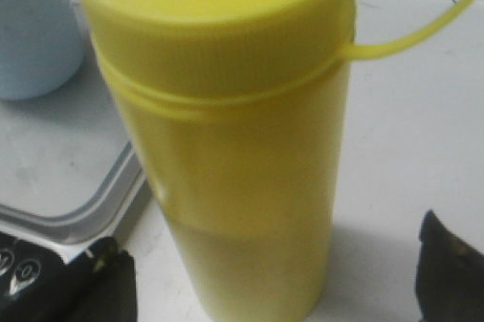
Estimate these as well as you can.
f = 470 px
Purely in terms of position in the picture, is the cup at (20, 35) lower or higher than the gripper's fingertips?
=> In the picture, the cup at (20, 35) appears higher than the gripper's fingertips.
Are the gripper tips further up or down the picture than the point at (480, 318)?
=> The gripper tips are further up in the picture.
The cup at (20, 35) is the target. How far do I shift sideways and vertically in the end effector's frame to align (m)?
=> The gripper should go 0.113m left and 0.039m up.
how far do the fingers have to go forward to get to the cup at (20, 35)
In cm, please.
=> Looks like 11.8cm.
